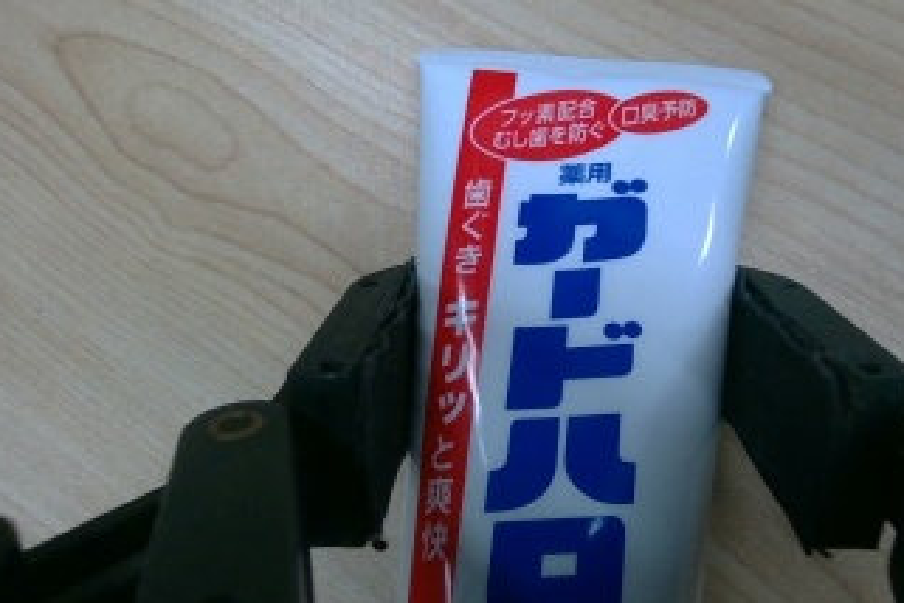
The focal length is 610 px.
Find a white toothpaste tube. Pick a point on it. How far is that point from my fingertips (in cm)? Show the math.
Where the fingertips would meet: at (568, 305), depth ≈ 11.2 cm
White toothpaste tube: at (601, 342), depth ≈ 9.0 cm
Ahead = object depth − fingertip depth = 9.0 − 11.2 = -2.2 cm
Right of the fingertips ≈ 0.3 cm
Down from the fingertips ≈ 0.4 cm
Distance = √(ahead² + right² + down²) = √((-2.2)² + 0.3² + 0.4²) = 2.3 cm
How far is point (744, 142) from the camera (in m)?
0.094
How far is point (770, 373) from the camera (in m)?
0.077
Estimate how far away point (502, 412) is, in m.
0.087
